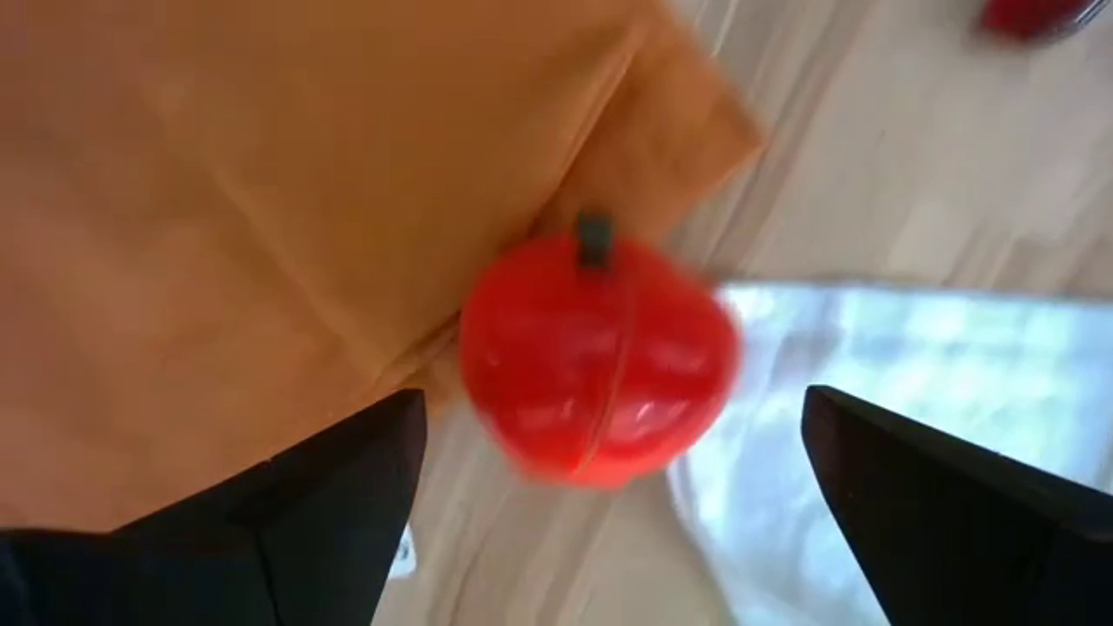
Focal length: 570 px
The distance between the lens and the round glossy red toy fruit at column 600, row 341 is 10.5 cm.
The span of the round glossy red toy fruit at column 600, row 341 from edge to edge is 5.1 cm.
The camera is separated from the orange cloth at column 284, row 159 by 14.7 cm.
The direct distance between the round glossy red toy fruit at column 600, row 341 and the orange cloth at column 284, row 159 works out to 10.1 cm.
